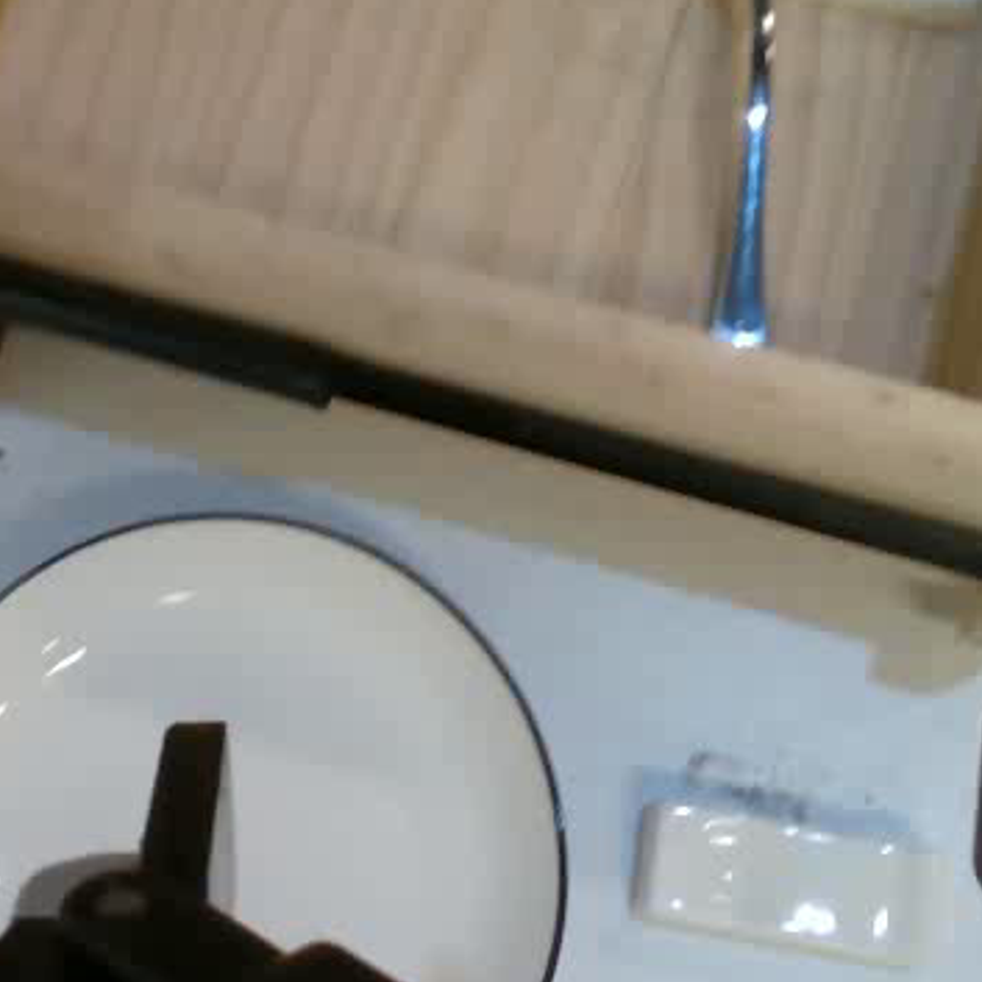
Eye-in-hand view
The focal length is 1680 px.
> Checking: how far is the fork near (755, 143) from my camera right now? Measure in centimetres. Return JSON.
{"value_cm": 47.4}
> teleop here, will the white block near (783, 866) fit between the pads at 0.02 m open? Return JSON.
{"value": false}
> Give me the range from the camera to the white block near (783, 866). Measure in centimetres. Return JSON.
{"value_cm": 44.0}
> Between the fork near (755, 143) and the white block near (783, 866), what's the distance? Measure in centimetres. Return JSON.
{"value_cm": 19.8}
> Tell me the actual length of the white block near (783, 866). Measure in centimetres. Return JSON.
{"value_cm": 7.3}
